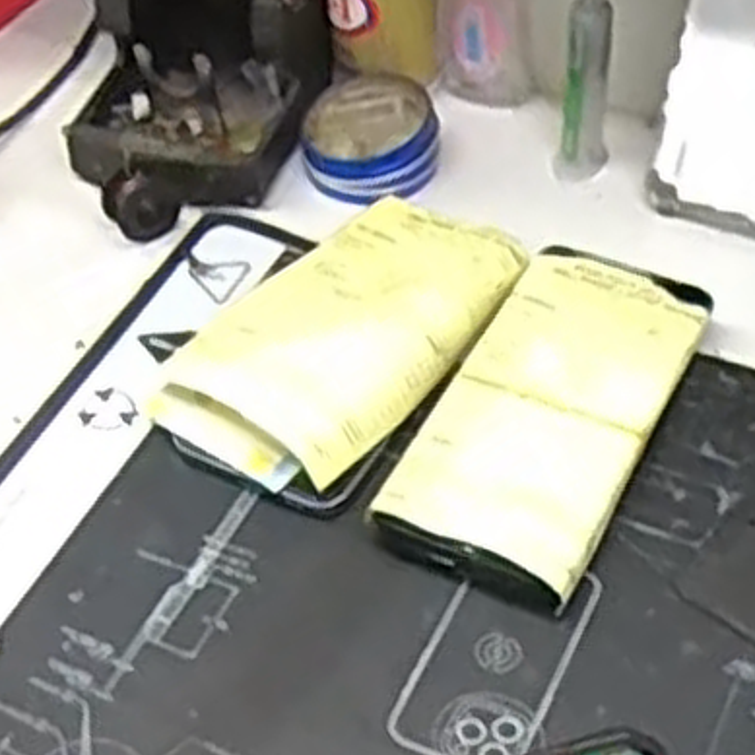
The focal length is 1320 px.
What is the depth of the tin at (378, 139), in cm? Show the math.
Edges: (300, 140), (439, 139)
Physical size ≈ 6.5 cm
Apparent size = √((439 − 300)² + (140 − 139)²) = 139 px
Depth = focal length × physical size ÷ apparent size = 1320 × 6.5 ÷ 139 = 61.7 cm
